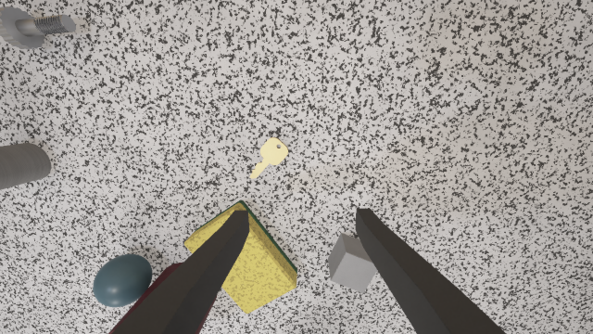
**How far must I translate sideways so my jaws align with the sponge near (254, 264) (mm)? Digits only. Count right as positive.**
-43

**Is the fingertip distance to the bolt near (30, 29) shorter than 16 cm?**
No

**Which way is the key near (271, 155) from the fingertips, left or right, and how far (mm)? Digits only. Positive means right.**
-28

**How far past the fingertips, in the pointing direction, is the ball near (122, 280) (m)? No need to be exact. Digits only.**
0.03

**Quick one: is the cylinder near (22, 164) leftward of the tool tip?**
Yes

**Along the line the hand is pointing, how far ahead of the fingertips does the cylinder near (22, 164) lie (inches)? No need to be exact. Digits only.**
2

